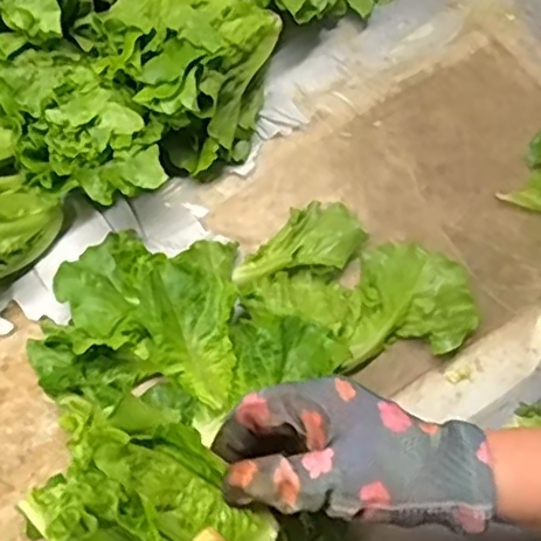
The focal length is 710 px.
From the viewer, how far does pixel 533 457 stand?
327mm

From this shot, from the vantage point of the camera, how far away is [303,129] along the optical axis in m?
0.511

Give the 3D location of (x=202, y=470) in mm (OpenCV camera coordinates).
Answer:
(-31, 92, 329)

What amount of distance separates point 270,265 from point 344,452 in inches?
6.45

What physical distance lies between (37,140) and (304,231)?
0.183 meters

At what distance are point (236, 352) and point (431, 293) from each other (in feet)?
0.429

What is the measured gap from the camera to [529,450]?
0.329m

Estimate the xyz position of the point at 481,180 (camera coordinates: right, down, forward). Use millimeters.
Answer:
(150, -64, 505)

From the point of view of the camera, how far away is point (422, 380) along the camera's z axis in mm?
461

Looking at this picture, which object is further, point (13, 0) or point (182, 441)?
point (13, 0)

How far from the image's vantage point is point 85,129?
436 mm

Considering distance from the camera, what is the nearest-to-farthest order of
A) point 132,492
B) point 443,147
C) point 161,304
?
point 132,492, point 161,304, point 443,147

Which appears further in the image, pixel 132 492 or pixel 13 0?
pixel 13 0

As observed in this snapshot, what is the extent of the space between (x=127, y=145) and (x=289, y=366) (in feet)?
0.550

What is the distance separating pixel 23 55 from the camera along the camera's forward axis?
0.464m

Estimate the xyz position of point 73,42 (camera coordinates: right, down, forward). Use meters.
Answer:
(-0.136, -0.157, 0.477)

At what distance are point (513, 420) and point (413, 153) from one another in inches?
7.62

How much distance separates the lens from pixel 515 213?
1.624 ft

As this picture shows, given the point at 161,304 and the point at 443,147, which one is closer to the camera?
the point at 161,304

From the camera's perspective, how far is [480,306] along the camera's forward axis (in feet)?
1.559

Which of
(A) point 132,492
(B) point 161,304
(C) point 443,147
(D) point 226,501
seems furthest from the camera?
(C) point 443,147

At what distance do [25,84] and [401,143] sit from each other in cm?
26.2

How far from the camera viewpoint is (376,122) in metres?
0.518
